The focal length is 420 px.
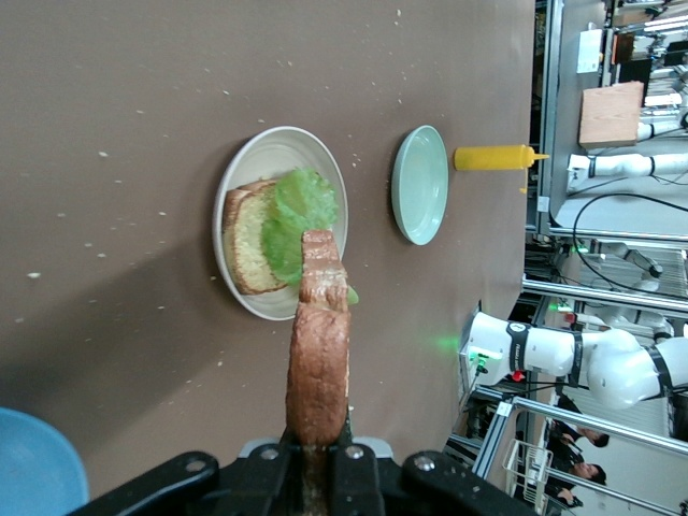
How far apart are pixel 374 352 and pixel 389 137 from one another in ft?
1.109

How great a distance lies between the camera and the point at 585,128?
2722mm

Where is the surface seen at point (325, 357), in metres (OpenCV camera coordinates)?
(-0.007, 0.028, 0.125)

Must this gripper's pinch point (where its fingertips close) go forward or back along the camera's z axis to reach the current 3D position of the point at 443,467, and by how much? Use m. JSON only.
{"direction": "back", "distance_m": 0.057}

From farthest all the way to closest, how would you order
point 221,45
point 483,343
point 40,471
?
point 483,343, point 221,45, point 40,471

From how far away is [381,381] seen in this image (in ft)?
2.317

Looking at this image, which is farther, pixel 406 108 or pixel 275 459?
pixel 406 108

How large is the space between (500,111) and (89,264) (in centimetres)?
110.1

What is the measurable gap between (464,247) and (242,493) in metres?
0.963

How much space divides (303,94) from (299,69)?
25 millimetres

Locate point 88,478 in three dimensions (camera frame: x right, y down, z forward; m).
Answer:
(-0.194, 0.162, 0.309)

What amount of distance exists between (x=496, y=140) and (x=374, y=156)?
66.7 cm

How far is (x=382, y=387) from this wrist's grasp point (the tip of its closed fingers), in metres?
0.574

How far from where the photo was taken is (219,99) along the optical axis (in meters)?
0.365

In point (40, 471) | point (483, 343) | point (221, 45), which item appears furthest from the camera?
point (483, 343)

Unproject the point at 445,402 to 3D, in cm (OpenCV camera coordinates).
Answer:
(24.2, 34.7, 102.9)

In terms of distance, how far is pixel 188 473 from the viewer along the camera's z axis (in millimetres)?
105

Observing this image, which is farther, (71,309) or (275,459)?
(71,309)

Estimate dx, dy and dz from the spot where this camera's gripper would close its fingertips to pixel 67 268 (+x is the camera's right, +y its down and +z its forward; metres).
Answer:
(-0.180, -0.058, 0.116)

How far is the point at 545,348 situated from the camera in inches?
39.81

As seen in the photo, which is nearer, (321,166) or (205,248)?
(205,248)

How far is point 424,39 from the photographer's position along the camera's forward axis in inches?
26.88

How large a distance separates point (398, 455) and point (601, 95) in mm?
2829

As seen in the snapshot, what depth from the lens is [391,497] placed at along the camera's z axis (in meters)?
0.106

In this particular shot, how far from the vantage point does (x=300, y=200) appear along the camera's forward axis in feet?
1.338

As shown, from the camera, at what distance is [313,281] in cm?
15.5

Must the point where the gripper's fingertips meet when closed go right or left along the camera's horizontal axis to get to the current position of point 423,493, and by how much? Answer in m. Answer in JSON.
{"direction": "right", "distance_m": 0.029}
